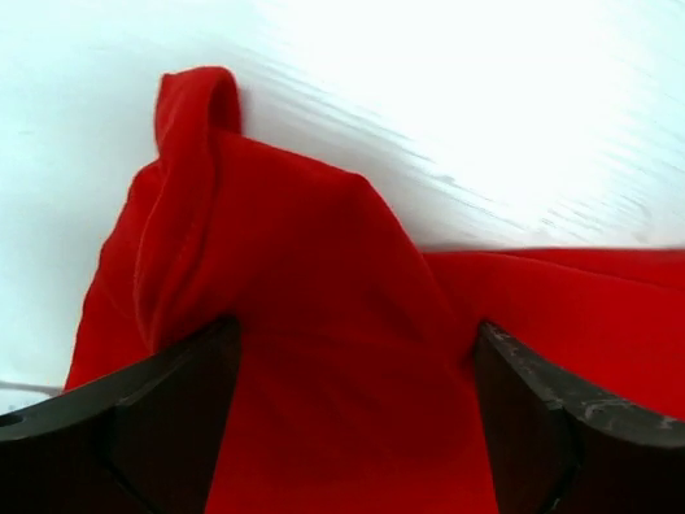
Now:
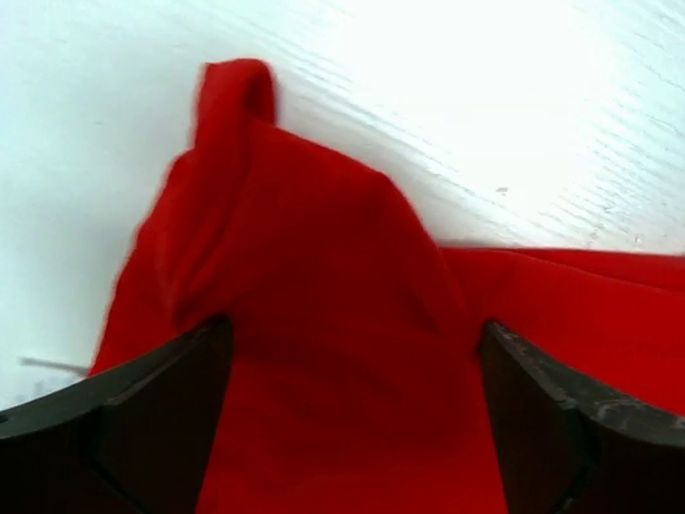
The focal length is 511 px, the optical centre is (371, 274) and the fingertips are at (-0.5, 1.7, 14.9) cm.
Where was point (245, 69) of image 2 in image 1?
[207, 78]
